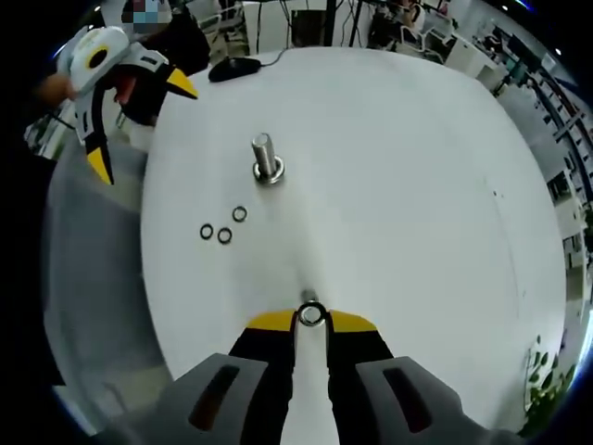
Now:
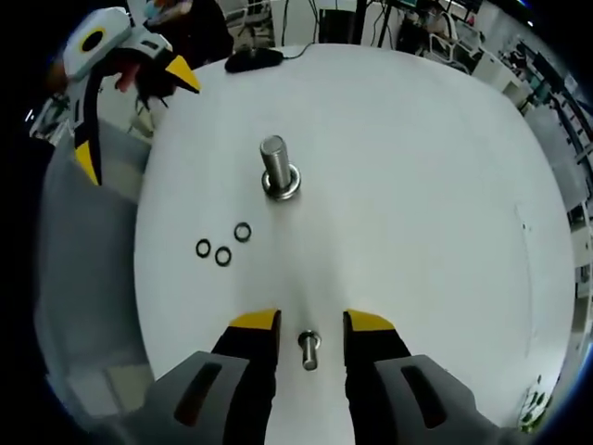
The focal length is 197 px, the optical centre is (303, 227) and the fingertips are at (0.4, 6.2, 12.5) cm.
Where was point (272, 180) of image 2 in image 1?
[261, 168]
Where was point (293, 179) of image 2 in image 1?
[278, 167]
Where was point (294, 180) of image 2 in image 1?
[279, 168]
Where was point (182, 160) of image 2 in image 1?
[180, 160]
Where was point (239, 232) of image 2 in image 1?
[237, 215]
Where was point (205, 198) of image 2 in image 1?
[203, 190]
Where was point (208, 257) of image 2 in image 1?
[211, 238]
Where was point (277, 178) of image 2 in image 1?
[265, 167]
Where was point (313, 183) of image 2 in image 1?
[297, 168]
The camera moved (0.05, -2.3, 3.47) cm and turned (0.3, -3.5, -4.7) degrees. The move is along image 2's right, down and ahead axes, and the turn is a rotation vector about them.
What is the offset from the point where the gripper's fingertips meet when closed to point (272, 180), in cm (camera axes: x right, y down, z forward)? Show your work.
In image 1: (261, 168)
Lens distortion: too large to triangulate
Estimated depth ~ 16.2 cm
Right of the camera = (x - centre x) * depth / focal length = (272 - 303) * 16.2 / 197 = -2.5 cm
Down from the camera = (y - centre y) * depth / focal length = (180 - 227) * 16.2 / 197 = -3.9 cm
From the fingertips = (right, down, depth) - fingertips = (-2.5, -3.9, 16.2) - (0.4, 6.2, 12.5) = (-2.9, -10.1, 3.7) cm
Between the fingers? no
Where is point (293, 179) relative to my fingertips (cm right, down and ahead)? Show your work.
In image 1: (278, 167)
Lens distortion: too large to triangulate
Estimated depth ~ 17.6 cm
Right of the camera = (x - centre x) * depth / focal length = (293 - 303) * 17.6 / 197 = -0.9 cm
Down from the camera = (y - centre y) * depth / focal length = (179 - 227) * 17.6 / 197 = -4.3 cm
From the fingertips = (right, down, depth) - fingertips = (-0.9, -4.3, 17.6) - (0.4, 6.2, 12.5) = (-1.3, -10.5, 5.1) cm
Between the fingers? no
